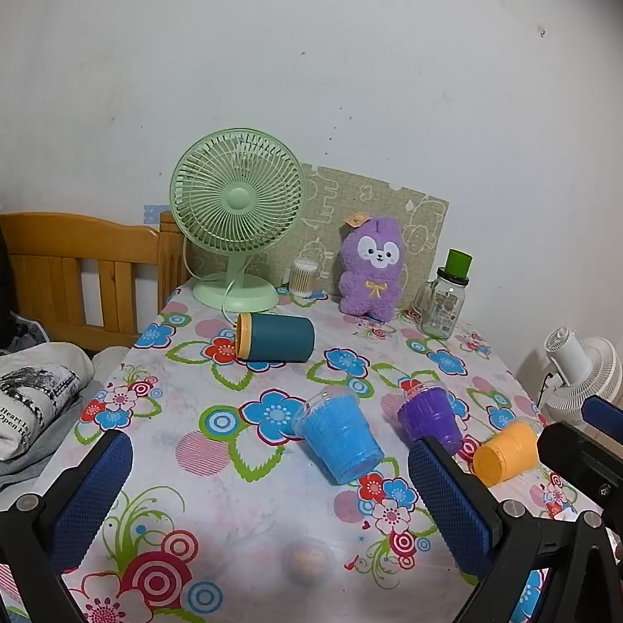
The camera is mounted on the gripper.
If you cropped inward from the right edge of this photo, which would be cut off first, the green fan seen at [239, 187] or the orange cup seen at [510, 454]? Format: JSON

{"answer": "the orange cup"}

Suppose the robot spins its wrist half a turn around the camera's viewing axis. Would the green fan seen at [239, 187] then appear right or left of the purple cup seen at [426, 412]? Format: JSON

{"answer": "right"}

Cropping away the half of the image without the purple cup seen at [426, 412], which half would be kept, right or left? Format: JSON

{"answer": "right"}

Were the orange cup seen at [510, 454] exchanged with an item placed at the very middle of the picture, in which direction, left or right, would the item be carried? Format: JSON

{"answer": "right"}

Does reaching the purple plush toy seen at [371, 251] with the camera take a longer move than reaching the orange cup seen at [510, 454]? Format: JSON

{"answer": "yes"}

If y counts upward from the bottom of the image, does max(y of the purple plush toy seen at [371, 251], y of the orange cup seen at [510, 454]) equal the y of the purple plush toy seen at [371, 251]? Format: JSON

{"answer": "yes"}

